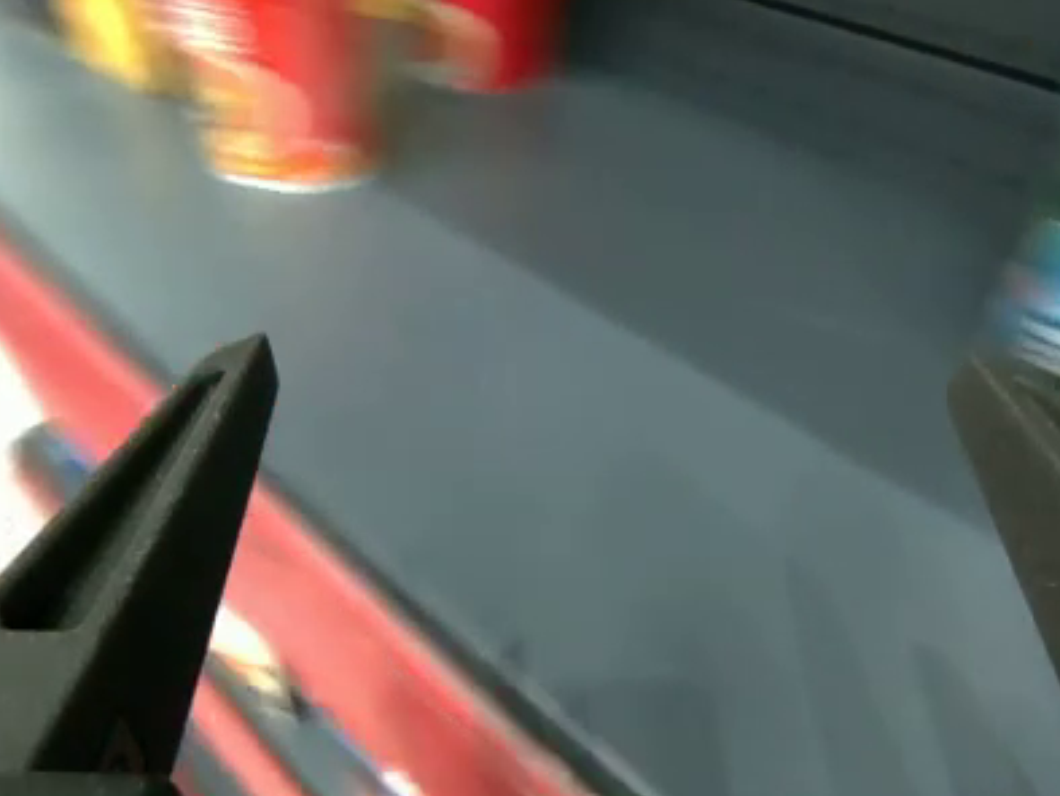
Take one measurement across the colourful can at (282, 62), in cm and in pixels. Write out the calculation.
Real span ~ 7.4 cm
Edge pixels: (190, 69), (364, 56)
Span in pixels = sqrt((364 - 190)**2 + (69 - 56)**2) = 174 px
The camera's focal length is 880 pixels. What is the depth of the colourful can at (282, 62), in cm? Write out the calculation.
Depth = focal length * real span / span in pixels = 880 * 7.4 / 174 = 37.4 cm
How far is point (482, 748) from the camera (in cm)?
22.5
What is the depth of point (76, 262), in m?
0.35
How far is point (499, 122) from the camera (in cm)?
44.5
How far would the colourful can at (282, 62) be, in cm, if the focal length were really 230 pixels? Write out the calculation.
Depth = focal length * real span / span in pixels = 230 * 7.4 / 174 = 9.8 cm
